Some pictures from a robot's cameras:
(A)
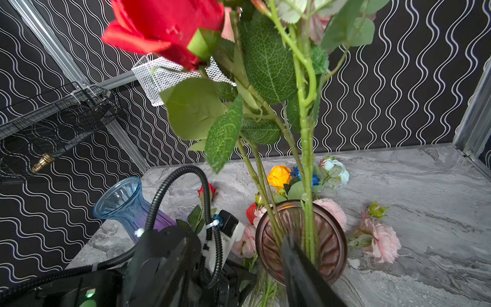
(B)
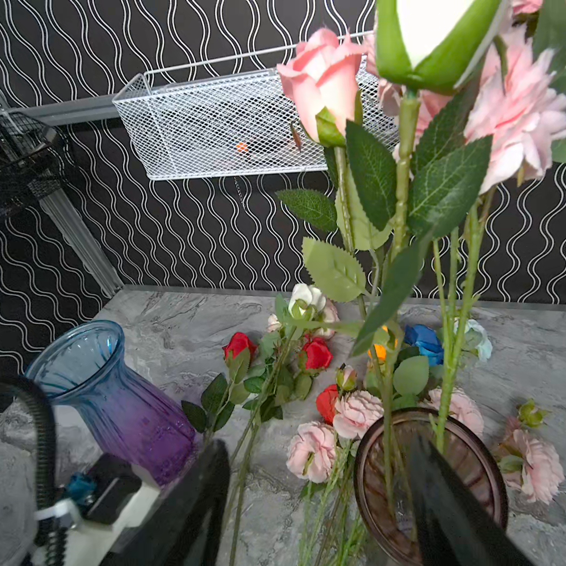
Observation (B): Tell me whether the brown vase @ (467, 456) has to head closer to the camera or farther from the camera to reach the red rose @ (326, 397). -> Farther
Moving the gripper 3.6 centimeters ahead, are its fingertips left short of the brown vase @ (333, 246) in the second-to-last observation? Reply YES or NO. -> YES
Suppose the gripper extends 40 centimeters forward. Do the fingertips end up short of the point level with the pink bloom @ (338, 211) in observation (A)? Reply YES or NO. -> NO
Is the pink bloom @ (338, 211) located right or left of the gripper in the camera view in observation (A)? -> Right
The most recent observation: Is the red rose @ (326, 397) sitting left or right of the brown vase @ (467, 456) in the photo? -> Left
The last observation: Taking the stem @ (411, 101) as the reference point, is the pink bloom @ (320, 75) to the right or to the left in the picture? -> Left
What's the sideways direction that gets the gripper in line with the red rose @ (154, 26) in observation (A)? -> Left
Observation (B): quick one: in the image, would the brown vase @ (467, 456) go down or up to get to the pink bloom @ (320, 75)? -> Up
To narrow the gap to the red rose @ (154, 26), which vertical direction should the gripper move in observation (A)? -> Up
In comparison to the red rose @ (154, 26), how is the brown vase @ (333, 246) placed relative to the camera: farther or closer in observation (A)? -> Farther
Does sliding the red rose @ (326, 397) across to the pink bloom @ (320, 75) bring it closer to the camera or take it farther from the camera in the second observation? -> Closer
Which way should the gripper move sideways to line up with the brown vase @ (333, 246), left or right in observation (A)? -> Right
